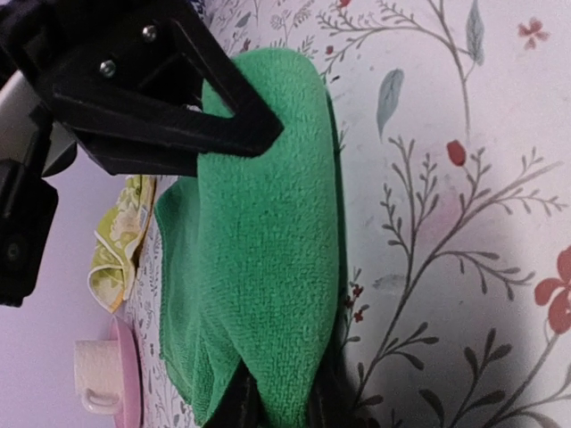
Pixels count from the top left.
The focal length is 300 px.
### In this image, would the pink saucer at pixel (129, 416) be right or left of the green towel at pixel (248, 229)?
Left

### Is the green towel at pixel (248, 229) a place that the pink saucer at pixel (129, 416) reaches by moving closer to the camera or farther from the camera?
Closer

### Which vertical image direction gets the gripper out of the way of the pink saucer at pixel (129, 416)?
Up

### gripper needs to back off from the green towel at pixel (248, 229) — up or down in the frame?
Down

